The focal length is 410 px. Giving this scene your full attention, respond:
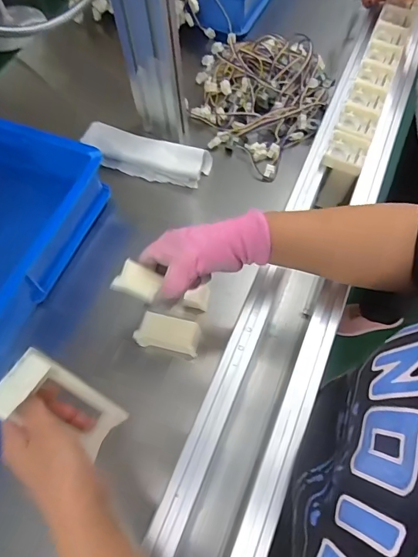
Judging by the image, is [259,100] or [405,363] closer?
[405,363]

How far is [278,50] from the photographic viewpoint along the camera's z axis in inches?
29.72

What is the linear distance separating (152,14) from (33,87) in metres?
0.769

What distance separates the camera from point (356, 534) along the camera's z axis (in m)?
0.224

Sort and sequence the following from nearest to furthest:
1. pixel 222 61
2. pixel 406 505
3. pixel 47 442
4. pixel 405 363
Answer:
pixel 406 505
pixel 405 363
pixel 47 442
pixel 222 61

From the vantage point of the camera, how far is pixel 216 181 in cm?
76.4

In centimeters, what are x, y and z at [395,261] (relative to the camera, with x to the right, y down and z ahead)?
(18.0, -1.6, 38.8)

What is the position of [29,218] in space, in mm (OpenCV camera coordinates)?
(-318, -106, 721)

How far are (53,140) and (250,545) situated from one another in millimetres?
610

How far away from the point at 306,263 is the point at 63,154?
434 mm

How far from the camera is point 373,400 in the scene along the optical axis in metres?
0.269

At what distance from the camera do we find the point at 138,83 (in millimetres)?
672

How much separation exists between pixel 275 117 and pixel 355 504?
0.642m

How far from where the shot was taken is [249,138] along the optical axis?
72.3 cm

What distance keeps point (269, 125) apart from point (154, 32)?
0.821 feet

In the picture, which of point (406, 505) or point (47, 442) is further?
point (47, 442)

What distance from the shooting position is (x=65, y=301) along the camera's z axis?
65.1 centimetres

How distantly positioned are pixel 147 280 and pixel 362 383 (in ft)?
0.759

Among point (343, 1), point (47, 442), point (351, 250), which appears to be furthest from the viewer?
point (343, 1)

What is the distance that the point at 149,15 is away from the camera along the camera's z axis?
0.568m

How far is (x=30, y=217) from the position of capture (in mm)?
721

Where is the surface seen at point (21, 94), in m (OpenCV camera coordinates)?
(-0.550, -0.539, 1.196)

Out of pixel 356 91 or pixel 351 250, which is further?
pixel 356 91
